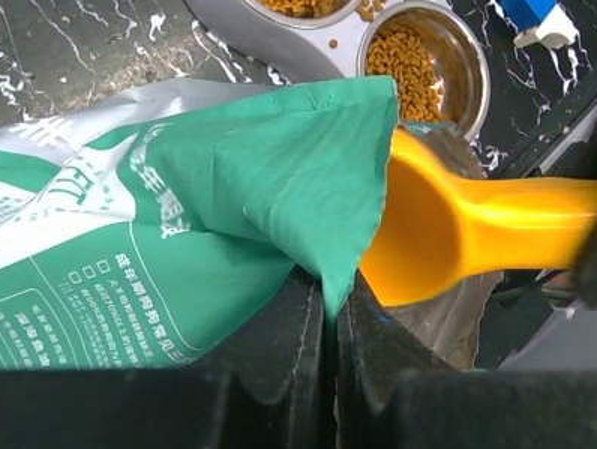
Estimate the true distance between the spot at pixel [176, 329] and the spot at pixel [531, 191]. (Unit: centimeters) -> Looks like 10.6 cm.
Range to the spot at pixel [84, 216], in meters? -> Depth: 0.177 m.
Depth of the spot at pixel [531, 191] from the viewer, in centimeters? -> About 16.0 cm from the camera.
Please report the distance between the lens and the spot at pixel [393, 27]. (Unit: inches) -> Somewhere near 19.7 in.
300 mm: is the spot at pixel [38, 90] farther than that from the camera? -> yes
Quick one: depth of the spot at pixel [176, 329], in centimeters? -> Maybe 16.6 cm.
